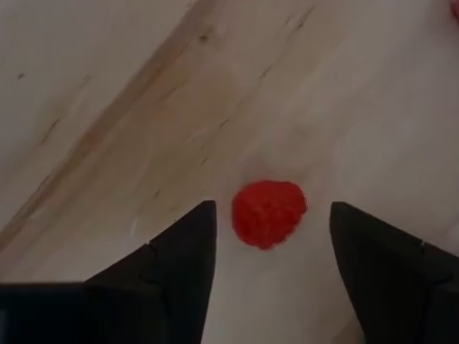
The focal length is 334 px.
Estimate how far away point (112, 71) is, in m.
0.112
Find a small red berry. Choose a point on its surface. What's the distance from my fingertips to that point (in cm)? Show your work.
Where the fingertips would meet: at (274, 221), depth ≈ 11.0 cm
Small red berry: at (268, 213), depth ≈ 11.2 cm
Ahead = object depth - fingertip depth = 11.2 - 11.0 = 0.2 cm
Right of the fingertips ≈ -0.2 cm
Down from the fingertips ≈ -0.2 cm
Total distance = √(ahead² + right² + down²) = √(0.2² + (-0.2)² + (-0.2)²) = 0.3 cm
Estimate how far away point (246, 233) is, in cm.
11.3
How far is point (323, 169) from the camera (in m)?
0.130
